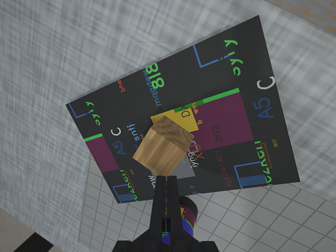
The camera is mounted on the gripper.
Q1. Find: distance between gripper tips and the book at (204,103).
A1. 81 millimeters

